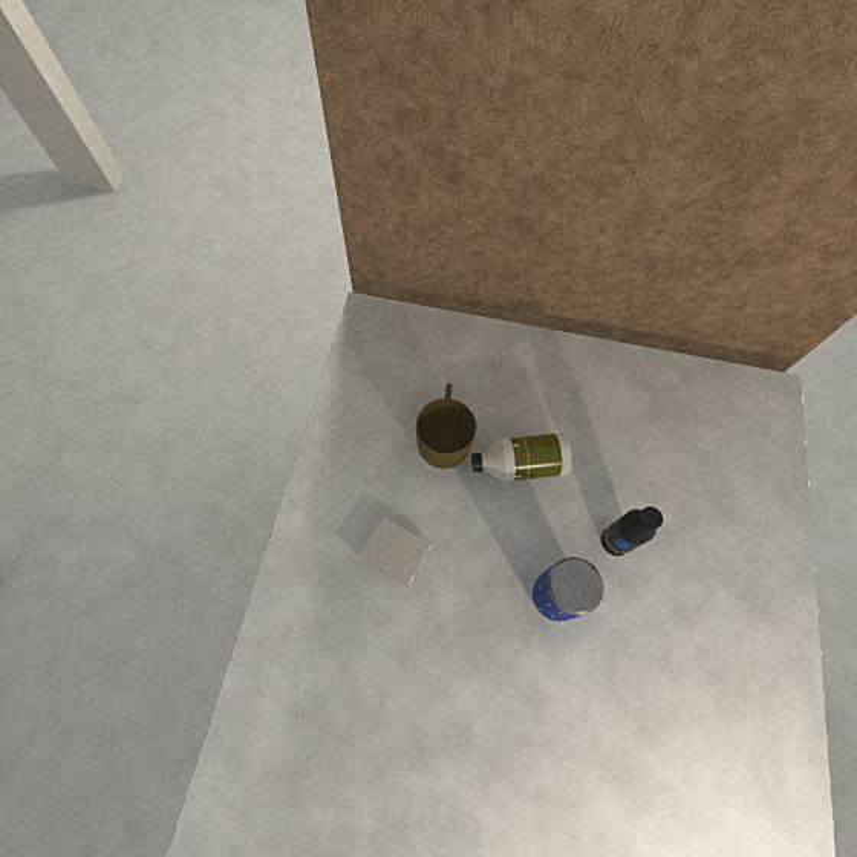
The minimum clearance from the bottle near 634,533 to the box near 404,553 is 262 mm.
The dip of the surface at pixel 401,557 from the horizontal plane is 0°.
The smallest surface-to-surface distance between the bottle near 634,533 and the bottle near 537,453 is 97 mm.
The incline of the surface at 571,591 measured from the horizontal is 0°.
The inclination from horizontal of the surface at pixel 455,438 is 1°.
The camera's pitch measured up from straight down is 24°.
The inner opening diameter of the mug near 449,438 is 90 mm.
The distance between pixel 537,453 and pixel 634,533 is 178 mm.
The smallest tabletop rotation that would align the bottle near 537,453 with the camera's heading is 81°.
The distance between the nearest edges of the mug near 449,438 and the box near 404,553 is 112 mm.
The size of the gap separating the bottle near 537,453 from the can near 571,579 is 137 mm.
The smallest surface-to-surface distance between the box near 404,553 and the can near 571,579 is 162 mm.
